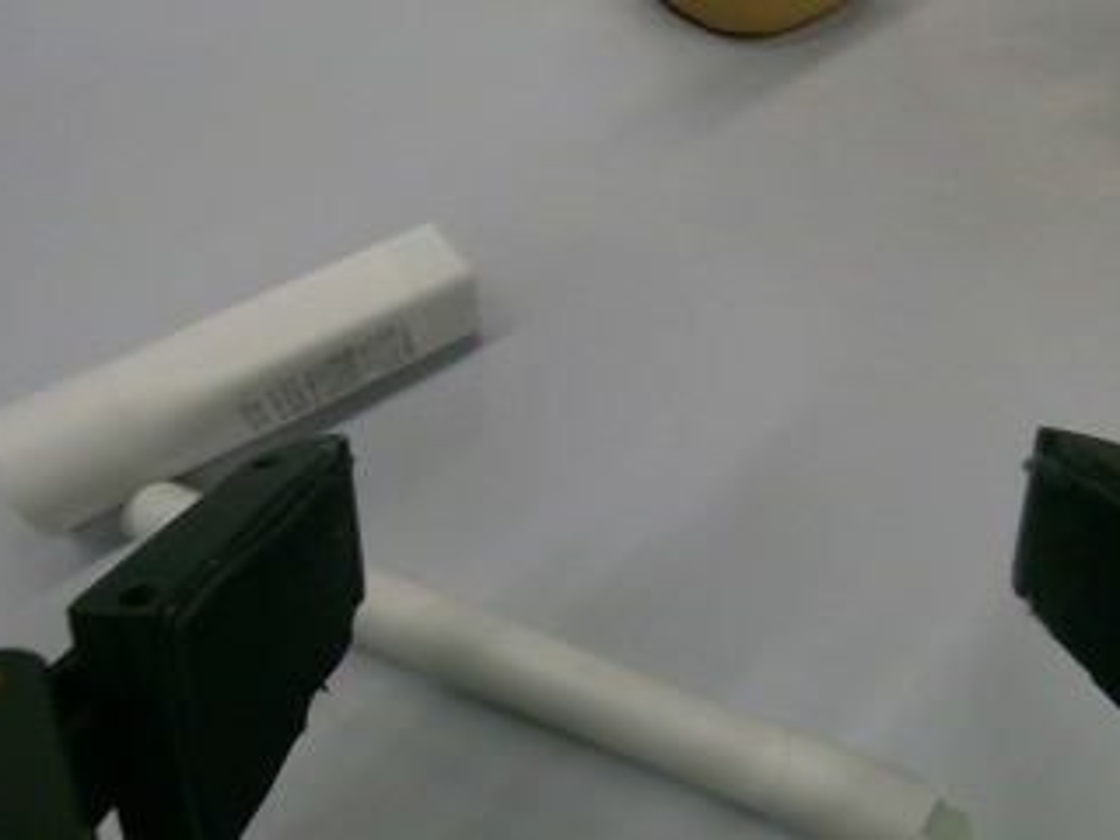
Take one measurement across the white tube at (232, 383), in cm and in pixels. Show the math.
Physical span ≈ 2.3 cm
Edge pixels: (206, 321), (256, 437)
Apparent span = √((256 - 206)² + (437 - 321)²) = 126 px
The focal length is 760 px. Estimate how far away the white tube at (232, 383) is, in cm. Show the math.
Distance from the camera = focal length × physical span / apparent span = 760 × 2.3 / 126 = 13.9 cm
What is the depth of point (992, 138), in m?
0.212
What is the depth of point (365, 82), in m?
0.217
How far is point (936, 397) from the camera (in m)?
0.164
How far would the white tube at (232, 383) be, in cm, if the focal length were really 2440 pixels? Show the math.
Distance from the camera = focal length × physical span / apparent span = 2440 × 2.3 / 126 = 44.5 cm
